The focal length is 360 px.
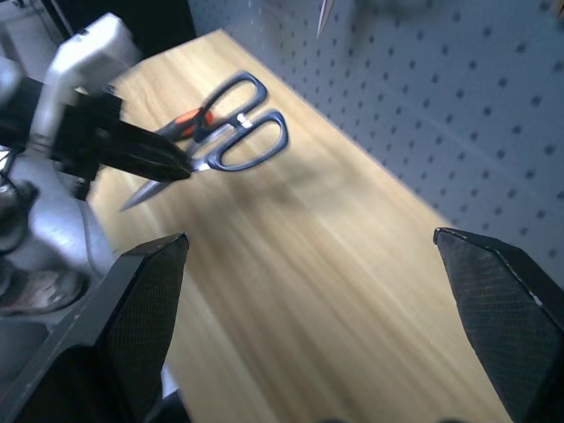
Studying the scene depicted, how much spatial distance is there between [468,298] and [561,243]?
0.767 ft

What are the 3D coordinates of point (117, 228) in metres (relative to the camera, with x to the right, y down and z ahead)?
(-0.175, 0.018, 0.379)

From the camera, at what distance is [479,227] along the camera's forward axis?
0.319 metres

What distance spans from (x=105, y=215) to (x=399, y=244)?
31.3 cm

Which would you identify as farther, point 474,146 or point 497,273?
point 474,146

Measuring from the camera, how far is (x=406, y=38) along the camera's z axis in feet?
0.917

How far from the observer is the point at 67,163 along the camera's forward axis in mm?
250

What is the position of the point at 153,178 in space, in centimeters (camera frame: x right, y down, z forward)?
(-11.1, -2.8, 30.9)

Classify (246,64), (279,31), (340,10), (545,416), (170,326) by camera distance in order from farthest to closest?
(246,64) > (279,31) > (340,10) > (170,326) > (545,416)

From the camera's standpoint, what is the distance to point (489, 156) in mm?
274

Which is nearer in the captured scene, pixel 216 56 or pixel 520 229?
pixel 520 229

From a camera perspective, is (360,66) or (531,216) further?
(360,66)

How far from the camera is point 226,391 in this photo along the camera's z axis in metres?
0.285

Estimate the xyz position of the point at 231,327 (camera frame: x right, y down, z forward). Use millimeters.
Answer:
(-44, 101, 312)

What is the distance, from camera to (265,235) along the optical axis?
36.0cm

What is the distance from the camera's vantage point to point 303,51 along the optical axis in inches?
16.33

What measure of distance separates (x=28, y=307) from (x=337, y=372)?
102.2 centimetres

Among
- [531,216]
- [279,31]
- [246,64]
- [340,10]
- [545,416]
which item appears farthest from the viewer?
[246,64]

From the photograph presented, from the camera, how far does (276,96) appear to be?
47.8 cm

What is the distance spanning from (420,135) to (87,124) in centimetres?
27.1

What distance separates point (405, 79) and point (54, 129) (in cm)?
27.1

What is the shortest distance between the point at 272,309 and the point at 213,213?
123mm

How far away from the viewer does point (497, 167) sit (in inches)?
10.77
